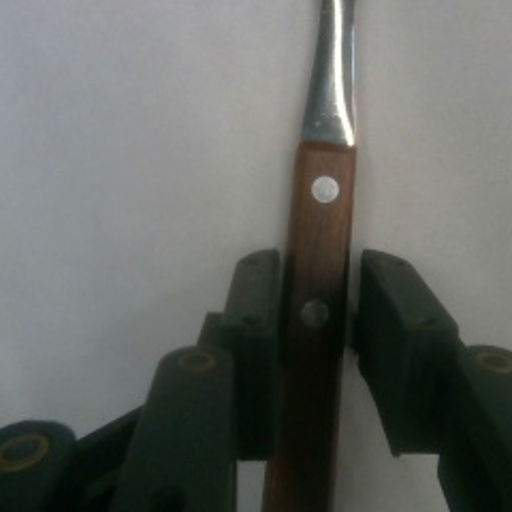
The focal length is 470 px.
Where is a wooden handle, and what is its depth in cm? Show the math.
Pixel: (304, 464)
Opposite edges: (288, 326), (343, 331)
Size in pixels = √((343 - 288)² + (331 - 326)²) = 55 px
True size ≈ 1.1 cm
Depth = focal length × true size / size in pixels = 470 × 1.1 / 55 = 9.4 cm
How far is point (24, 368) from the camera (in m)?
0.112
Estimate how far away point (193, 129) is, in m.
0.110
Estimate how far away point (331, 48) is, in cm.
10.7
